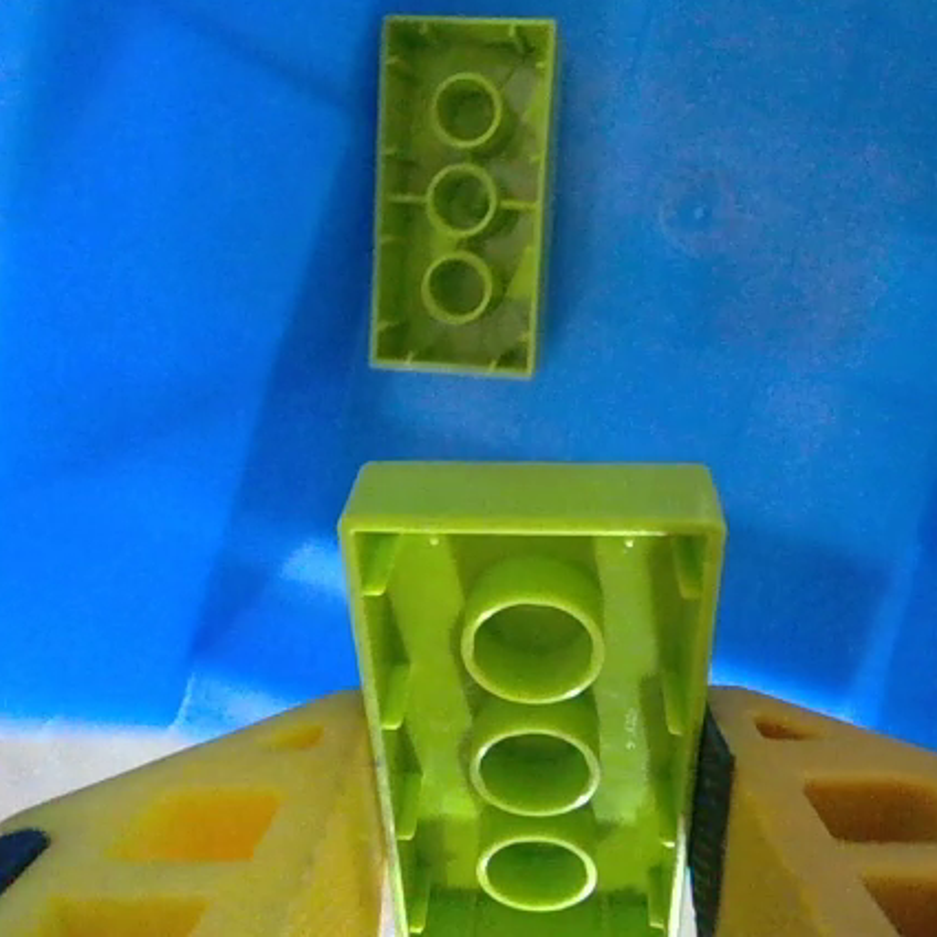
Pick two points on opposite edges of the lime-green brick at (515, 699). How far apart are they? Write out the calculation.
Real size ≈ 3.0 cm
Edges: (367, 699), (704, 699)
Apparent size = 704 − 367 = 337 px
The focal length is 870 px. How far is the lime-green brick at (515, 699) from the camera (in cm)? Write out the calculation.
Distance = focal length × real size ÷ apparent size = 870 × 3.0 ÷ 337 = 7.7 cm
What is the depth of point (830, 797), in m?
0.071
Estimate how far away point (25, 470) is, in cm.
9.2
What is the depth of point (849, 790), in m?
0.071
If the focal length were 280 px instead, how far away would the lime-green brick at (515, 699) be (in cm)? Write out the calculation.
Distance = focal length × real size ÷ apparent size = 280 × 3.0 ÷ 337 = 2.5 cm
